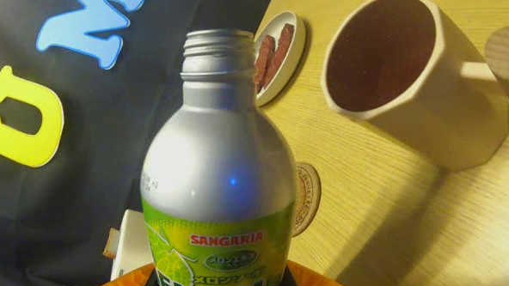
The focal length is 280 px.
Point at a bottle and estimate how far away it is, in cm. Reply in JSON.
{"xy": [217, 179], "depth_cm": 8.5}
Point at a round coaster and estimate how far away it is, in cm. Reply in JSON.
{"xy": [308, 196], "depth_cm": 30.4}
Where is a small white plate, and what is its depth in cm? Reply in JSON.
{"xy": [289, 69], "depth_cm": 42.1}
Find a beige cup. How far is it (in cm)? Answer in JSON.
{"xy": [420, 84], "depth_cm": 8.6}
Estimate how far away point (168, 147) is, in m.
0.092
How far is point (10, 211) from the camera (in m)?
0.708
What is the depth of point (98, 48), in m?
0.686
